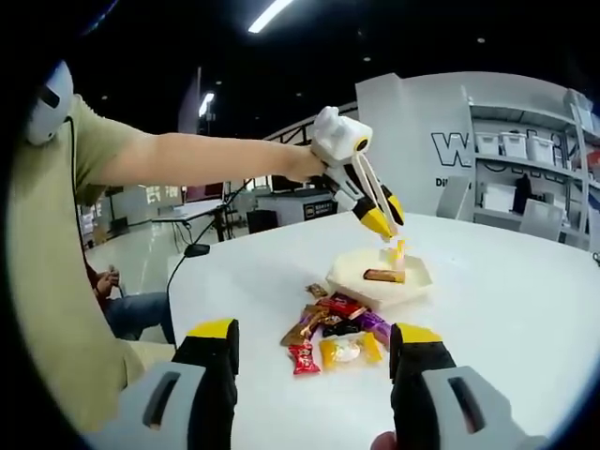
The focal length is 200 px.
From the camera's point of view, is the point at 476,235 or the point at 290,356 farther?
the point at 476,235

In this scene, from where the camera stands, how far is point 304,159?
0.938ft

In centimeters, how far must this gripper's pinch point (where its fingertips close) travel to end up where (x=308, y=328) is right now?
14.3

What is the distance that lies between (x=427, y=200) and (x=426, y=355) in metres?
2.68

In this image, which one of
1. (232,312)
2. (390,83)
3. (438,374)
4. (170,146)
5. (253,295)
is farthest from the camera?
(390,83)

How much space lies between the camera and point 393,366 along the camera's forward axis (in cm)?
8.0

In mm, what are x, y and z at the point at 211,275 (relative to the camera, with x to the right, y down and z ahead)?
(-251, 103, 446)

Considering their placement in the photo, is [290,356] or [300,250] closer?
[290,356]

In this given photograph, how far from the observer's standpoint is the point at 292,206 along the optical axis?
248.5cm

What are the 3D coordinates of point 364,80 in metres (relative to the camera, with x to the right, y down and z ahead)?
(0.833, -2.419, 2.323)

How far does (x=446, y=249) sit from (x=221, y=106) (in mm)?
3755

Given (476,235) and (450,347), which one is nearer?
(450,347)

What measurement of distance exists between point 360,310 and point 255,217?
264.8 cm

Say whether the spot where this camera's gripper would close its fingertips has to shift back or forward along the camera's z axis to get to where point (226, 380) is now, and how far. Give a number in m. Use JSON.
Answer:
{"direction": "back", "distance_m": 0.070}

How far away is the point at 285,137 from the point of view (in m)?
4.37

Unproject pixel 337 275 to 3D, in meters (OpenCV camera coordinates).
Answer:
(0.055, 0.083, 0.394)

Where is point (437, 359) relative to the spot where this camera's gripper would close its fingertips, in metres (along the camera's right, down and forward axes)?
(0.045, 0.000, -0.066)

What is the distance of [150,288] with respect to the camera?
59.13 inches

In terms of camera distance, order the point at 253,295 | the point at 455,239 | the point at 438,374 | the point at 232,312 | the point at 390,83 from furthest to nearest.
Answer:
1. the point at 390,83
2. the point at 455,239
3. the point at 253,295
4. the point at 232,312
5. the point at 438,374

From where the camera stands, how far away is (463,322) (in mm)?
214

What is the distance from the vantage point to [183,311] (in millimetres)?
294

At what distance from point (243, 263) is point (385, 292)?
0.37 metres

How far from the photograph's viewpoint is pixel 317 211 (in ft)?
8.14

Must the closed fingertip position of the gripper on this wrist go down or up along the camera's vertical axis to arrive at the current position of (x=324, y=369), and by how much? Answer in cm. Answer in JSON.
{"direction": "down", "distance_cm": 10.3}

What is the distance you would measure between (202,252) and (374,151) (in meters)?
2.62

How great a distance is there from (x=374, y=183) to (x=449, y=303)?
0.25 meters

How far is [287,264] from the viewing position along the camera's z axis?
0.50 metres
